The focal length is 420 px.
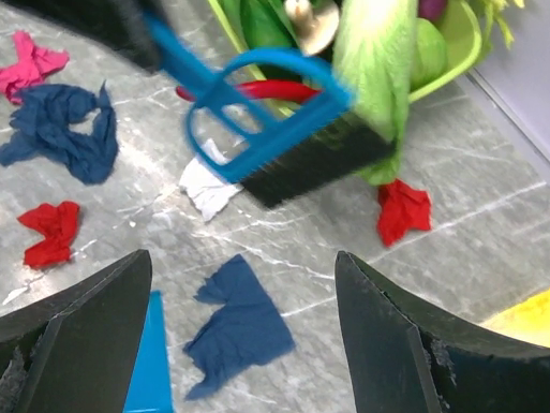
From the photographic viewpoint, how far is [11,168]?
0.460 meters

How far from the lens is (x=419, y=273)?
1.641 ft

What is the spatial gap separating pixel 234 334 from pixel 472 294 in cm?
28.3

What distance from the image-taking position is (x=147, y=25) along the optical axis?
0.597ft

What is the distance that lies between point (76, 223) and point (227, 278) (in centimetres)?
17.5

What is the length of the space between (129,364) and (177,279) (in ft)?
1.123

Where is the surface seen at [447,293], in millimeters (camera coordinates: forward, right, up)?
(499, 201, -102)

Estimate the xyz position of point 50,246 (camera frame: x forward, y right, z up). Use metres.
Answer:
(0.435, -0.238, -0.042)

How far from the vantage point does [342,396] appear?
45.2cm

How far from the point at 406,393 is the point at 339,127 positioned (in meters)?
0.135

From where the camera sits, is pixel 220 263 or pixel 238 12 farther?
pixel 220 263

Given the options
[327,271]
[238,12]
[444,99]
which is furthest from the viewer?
[444,99]

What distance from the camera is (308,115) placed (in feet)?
0.627

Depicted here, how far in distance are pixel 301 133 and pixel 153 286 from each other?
0.314 meters

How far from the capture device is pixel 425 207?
1.691ft

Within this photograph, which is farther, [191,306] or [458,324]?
[191,306]

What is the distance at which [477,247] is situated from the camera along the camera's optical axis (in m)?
0.520

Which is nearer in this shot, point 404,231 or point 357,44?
point 357,44

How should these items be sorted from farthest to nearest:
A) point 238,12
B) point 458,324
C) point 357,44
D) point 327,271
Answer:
point 327,271 → point 238,12 → point 357,44 → point 458,324

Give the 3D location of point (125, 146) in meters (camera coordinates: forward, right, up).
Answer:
(0.486, -0.175, 0.070)

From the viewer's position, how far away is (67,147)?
0.457 metres

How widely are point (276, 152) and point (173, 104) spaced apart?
0.331 metres

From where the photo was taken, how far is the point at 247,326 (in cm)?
45.1
